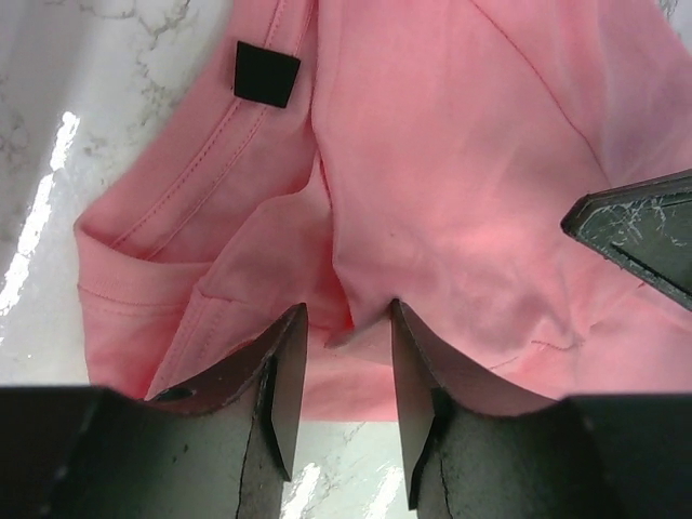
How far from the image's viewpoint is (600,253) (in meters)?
0.138

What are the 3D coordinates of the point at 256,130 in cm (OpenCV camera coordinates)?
(-3.1, -4.3, 13.9)

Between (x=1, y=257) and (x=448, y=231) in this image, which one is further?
(x=448, y=231)

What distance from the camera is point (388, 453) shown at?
213mm

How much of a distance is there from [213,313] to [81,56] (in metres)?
0.081

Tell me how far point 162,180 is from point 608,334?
264mm

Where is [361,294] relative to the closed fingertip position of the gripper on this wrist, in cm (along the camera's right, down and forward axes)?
(0.5, -0.6, 0.7)

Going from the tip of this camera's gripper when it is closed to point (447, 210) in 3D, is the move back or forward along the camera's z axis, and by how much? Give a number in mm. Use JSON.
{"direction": "forward", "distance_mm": 27}

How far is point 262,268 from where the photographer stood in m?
0.143

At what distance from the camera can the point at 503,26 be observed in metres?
0.167

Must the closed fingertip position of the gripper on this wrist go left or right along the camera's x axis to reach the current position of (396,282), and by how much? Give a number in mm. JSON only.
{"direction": "right", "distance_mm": 19}

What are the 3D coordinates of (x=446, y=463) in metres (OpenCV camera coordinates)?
(0.014, 0.030, 0.062)

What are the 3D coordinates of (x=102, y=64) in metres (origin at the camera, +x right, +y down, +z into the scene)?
(-0.070, -0.055, 0.117)

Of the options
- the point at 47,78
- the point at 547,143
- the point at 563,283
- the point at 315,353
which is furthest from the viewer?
the point at 563,283

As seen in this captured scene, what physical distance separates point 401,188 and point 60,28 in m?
0.116

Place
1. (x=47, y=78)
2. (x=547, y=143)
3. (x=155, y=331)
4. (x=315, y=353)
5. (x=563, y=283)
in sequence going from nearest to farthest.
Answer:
(x=47, y=78)
(x=155, y=331)
(x=315, y=353)
(x=547, y=143)
(x=563, y=283)

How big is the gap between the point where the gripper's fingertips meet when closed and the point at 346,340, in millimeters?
19

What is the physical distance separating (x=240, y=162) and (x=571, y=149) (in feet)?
0.497

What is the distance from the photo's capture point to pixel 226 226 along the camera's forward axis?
0.472 ft

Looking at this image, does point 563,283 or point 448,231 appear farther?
point 563,283

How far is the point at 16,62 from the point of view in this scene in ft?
0.360

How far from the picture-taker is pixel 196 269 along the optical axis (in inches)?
5.39

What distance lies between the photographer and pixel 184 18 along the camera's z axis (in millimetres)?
122

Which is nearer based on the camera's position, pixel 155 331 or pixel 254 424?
pixel 254 424

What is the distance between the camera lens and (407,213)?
0.552ft

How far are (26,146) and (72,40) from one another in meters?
0.032

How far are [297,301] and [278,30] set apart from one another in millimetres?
90
